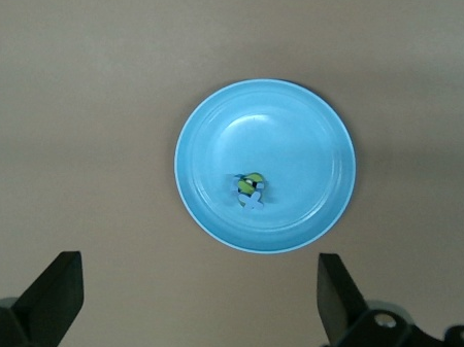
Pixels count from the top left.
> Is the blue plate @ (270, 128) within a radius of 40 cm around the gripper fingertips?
yes
